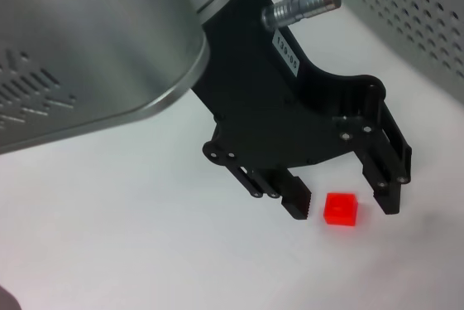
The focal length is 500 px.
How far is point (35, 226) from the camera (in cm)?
39.2
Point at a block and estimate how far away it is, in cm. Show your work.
Pixel: (342, 208)
Edge pixels: (339, 225), (342, 192)
Size in pixels = sqrt((342 - 339)**2 + (225 - 192)**2) = 33 px
Physical size ~ 1.8 cm
Depth = focal length * physical size / size in pixels = 500 * 1.8 / 33 = 27.3 cm
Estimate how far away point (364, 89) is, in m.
0.189
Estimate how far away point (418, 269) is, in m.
0.250
